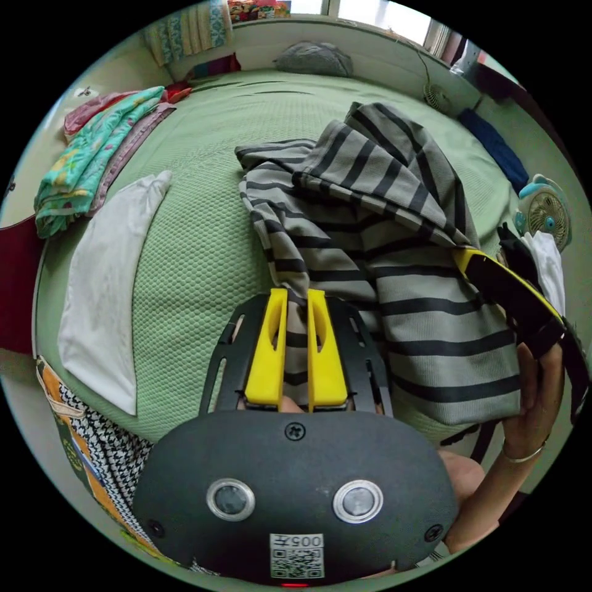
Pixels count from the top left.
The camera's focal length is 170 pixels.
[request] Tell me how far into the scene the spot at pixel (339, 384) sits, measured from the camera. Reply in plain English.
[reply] Approximately 6.8 cm.
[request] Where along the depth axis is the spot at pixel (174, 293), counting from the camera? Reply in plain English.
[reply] 17.2 cm, roughly.
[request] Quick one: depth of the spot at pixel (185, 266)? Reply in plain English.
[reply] About 17.6 cm from the camera.
